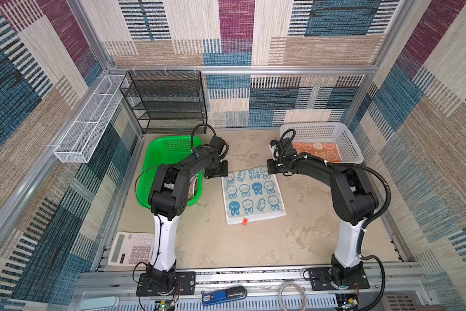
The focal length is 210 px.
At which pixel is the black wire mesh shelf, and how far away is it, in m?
(165, 101), 1.116 m
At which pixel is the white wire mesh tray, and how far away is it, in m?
(79, 142), 0.719 m
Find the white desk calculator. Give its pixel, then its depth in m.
(128, 248), 0.809 m
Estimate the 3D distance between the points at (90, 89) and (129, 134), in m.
0.348
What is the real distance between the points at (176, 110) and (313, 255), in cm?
94.2
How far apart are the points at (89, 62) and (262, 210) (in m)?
0.933
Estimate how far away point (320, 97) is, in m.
1.117
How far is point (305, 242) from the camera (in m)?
0.837
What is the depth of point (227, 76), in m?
1.015
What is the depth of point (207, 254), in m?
0.810
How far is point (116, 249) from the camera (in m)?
0.791
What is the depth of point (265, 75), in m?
1.013
